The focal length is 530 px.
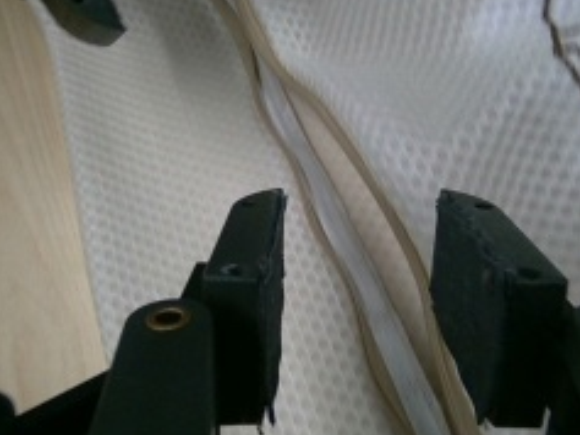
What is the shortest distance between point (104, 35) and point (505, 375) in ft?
0.365

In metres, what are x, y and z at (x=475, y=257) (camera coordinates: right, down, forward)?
(0.029, 0.006, 0.082)

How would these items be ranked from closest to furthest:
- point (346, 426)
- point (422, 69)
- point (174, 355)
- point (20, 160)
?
1. point (174, 355)
2. point (346, 426)
3. point (422, 69)
4. point (20, 160)

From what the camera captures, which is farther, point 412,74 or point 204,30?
point 204,30

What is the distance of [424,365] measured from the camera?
0.143 m

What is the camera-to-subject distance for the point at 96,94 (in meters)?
0.193

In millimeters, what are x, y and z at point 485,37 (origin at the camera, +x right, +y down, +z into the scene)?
(58, -54, 154)

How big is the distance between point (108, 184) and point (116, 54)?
0.055m

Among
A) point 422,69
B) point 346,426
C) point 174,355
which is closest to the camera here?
point 174,355

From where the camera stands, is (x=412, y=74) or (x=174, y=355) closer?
(x=174, y=355)

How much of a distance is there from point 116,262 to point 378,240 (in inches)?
3.17

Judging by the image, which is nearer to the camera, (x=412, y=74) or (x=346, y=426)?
(x=346, y=426)

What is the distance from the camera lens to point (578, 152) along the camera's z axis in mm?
139

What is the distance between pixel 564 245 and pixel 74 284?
0.459 ft

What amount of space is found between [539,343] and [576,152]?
0.288 feet

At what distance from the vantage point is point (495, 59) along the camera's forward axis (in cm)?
15.2

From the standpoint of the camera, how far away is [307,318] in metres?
0.152

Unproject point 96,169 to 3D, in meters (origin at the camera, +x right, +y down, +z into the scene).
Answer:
(-0.065, -0.016, 0.180)

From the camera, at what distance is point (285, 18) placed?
0.192 m

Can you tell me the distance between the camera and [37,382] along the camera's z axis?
0.508 ft

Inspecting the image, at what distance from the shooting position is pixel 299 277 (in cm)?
15.7

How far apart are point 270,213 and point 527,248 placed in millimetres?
41

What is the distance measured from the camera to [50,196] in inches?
7.00
